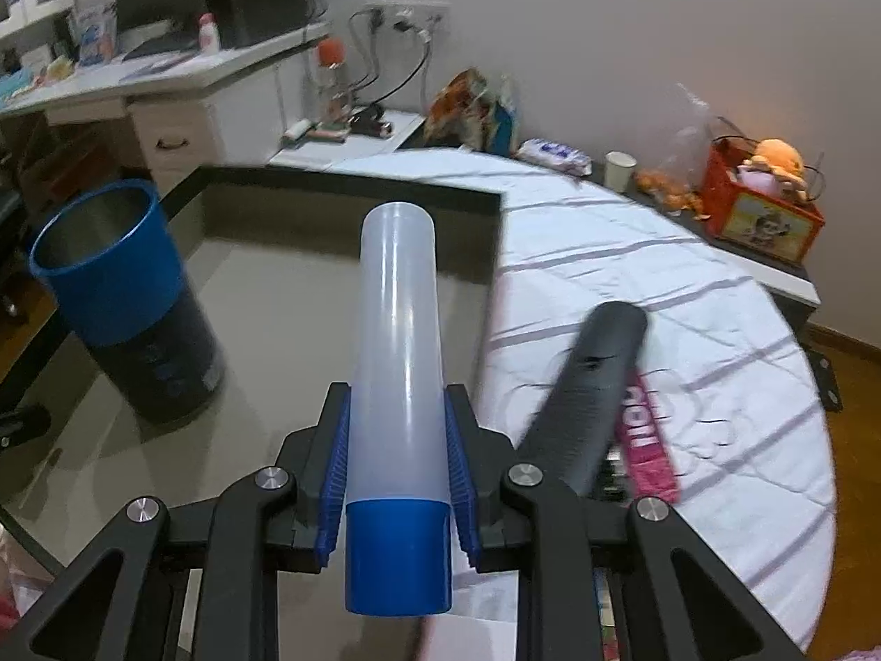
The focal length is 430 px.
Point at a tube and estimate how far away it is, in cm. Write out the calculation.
Position in the image: (398, 356)
Opposite edges: (349, 409), (446, 409)
Size in the image = 446 − 349 = 97 px
Real size ≈ 2.5 cm
Depth = focal length × real size ÷ size in the image = 430 × 2.5 ÷ 97 = 11.1 cm
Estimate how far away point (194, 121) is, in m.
0.834
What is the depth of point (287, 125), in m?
1.088
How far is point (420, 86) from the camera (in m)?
1.135
